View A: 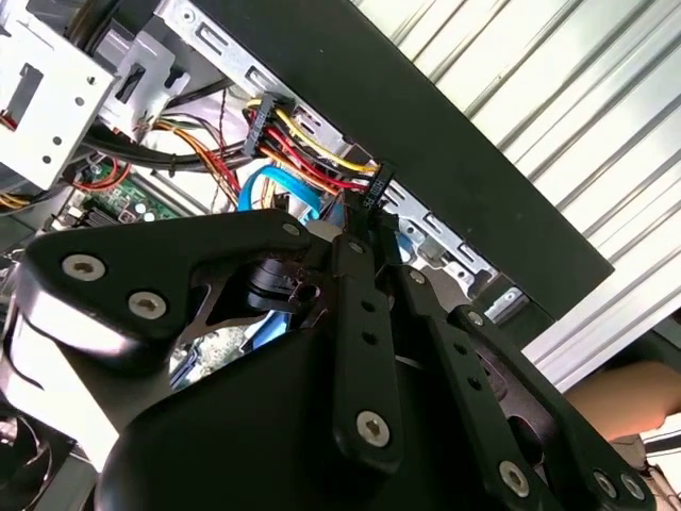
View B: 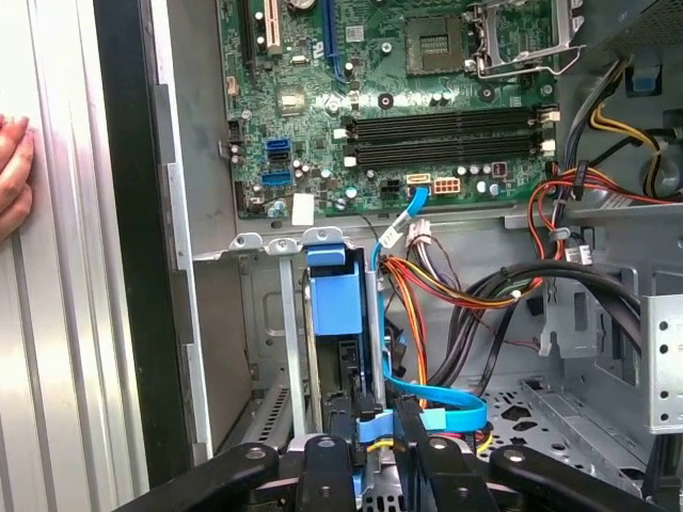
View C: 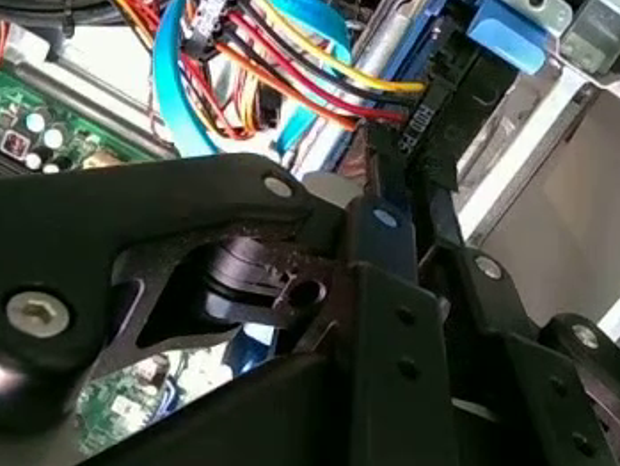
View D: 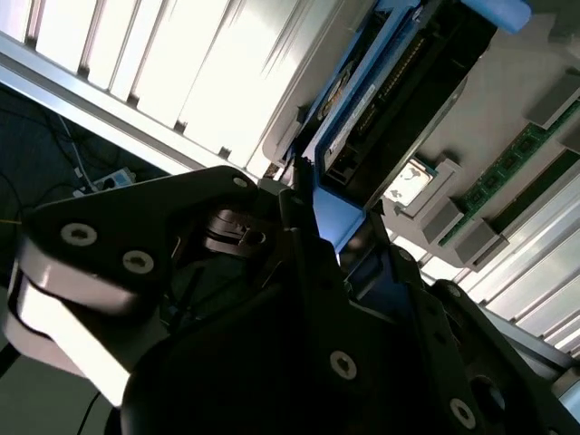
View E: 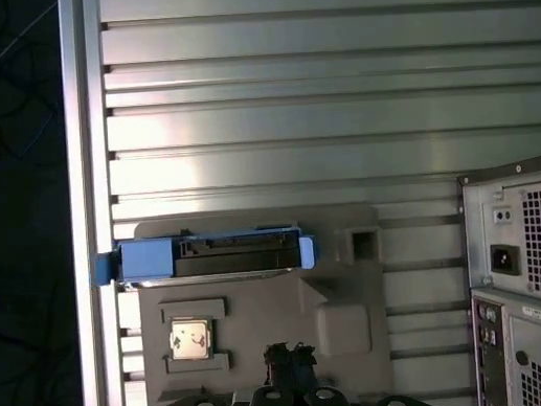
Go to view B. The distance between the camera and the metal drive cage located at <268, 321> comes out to 36.3 centimeters.
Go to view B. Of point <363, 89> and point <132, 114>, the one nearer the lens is point <132, 114>.
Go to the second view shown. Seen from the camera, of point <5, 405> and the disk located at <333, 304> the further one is point <5, 405>.
